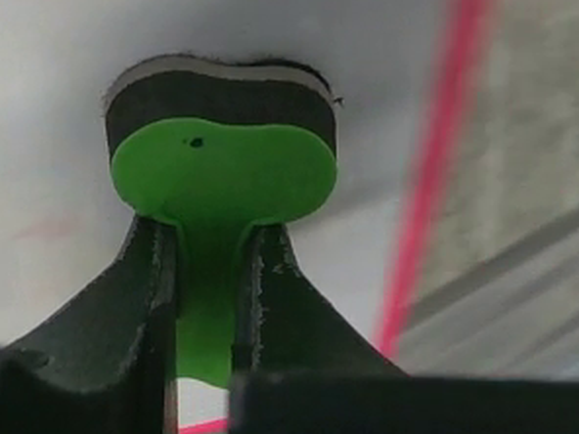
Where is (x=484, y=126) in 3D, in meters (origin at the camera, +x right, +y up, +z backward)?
(0.075, 0.036, -0.298)

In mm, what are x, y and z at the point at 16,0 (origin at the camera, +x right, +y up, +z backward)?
(-42, 33, -112)

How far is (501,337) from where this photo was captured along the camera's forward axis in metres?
0.347

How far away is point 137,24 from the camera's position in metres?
0.118

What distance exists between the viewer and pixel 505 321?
34.4 cm

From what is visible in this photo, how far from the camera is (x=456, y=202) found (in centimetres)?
31.0

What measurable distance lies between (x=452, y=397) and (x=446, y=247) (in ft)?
0.949

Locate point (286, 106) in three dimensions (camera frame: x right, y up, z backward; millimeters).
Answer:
(0, 17, -117)

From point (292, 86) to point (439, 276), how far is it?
8.56 inches

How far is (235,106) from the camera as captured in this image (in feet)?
0.379

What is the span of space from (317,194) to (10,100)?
2.08 inches

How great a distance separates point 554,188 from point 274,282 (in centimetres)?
24.5

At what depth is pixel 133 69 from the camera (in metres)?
0.120

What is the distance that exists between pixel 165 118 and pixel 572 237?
263mm

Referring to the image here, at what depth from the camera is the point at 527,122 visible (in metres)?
0.303

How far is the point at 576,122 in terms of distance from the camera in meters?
0.310

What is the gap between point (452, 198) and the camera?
1.012 ft
